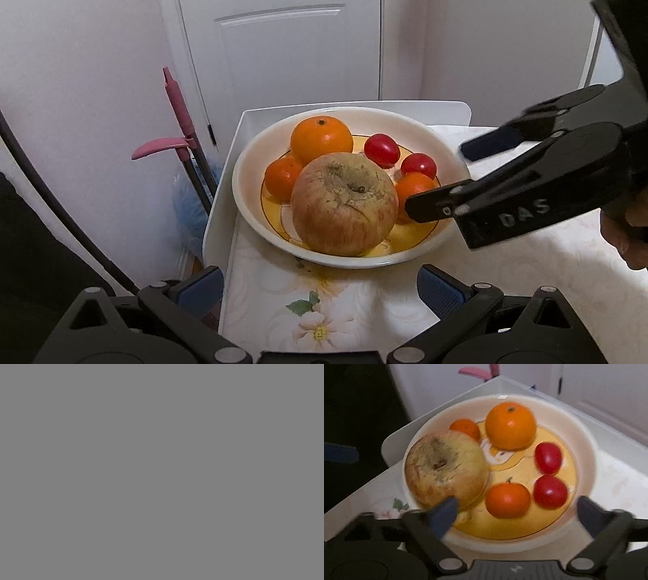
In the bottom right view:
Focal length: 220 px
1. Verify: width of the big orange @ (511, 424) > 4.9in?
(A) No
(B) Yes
(A)
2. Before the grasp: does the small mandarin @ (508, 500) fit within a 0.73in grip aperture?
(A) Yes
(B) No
(B)
